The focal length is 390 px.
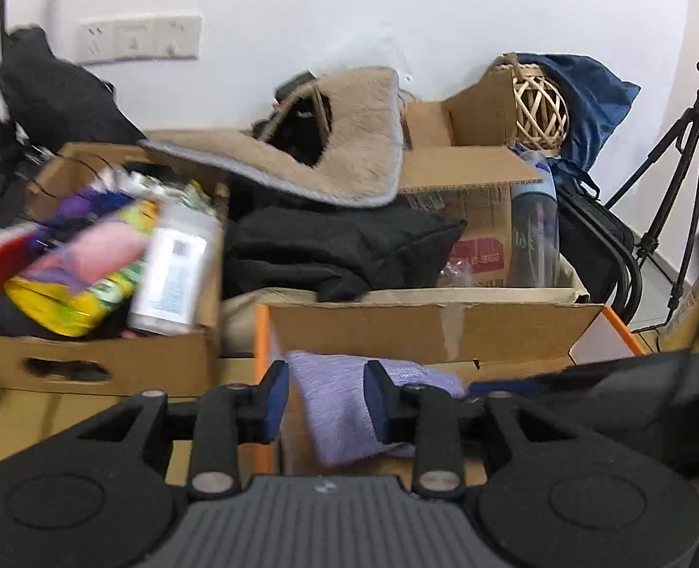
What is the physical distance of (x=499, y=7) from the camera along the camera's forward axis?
0.63m

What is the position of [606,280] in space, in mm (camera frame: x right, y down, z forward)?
(322, -2, 409)

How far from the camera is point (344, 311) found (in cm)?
26.3

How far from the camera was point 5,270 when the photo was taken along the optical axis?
0.20m

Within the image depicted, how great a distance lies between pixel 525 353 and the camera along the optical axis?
33.1 centimetres

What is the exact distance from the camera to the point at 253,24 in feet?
1.90

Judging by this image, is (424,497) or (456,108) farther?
(456,108)

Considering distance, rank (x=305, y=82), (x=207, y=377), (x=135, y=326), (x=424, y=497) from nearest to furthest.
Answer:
1. (x=424, y=497)
2. (x=135, y=326)
3. (x=207, y=377)
4. (x=305, y=82)

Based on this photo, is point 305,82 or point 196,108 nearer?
point 305,82

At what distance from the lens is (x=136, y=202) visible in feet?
1.07

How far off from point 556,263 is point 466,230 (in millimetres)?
134

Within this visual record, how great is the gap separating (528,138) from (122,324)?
0.73 meters

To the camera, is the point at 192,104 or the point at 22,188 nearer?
the point at 22,188

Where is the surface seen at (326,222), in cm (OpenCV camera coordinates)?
(-1.9, -5.2, 32.7)

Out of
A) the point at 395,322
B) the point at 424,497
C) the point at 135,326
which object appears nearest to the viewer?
the point at 424,497

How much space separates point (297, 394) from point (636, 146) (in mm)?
1291

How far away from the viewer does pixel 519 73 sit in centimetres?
62.5

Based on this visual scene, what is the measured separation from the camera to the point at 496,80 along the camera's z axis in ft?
1.49

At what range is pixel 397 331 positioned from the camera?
28.2 centimetres

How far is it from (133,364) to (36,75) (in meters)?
0.48

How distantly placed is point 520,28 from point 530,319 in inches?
28.99

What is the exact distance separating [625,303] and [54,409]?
0.58 metres

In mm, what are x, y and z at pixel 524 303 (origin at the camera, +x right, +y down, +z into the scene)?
(144, 17, 297)
